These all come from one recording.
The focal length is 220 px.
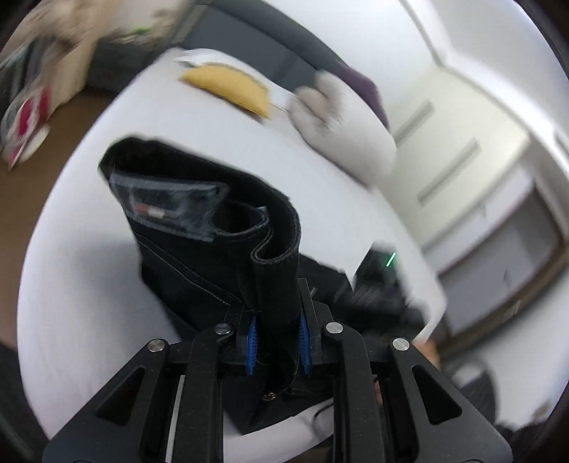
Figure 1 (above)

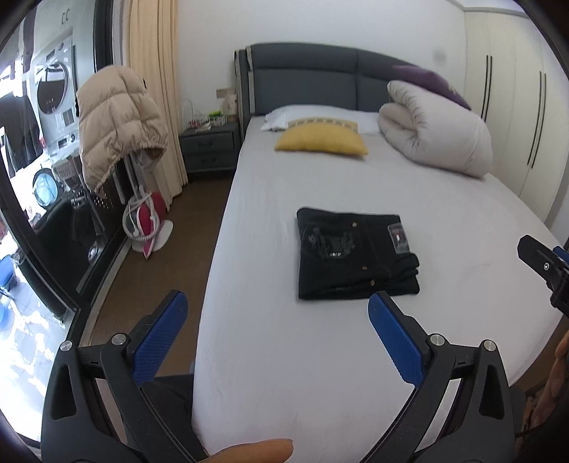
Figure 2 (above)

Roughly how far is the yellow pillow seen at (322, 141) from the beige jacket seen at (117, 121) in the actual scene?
about 39.7 inches
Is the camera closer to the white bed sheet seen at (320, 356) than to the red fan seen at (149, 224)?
yes
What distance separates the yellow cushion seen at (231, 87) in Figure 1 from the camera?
about 33.4 inches
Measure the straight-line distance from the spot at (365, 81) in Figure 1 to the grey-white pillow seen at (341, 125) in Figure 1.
about 19.4 inches
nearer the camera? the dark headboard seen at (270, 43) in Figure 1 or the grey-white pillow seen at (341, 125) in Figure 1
the grey-white pillow
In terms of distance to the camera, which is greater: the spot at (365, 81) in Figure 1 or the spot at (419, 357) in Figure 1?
the spot at (365, 81) in Figure 1
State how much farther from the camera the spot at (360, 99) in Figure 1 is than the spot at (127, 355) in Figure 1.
about 37.8 inches
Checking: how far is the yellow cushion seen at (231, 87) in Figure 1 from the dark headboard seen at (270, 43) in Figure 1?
about 43.7 inches
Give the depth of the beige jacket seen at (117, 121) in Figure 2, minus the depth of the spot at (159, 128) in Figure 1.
11.4 inches
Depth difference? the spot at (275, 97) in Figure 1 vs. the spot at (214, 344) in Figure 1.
about 54.4 inches
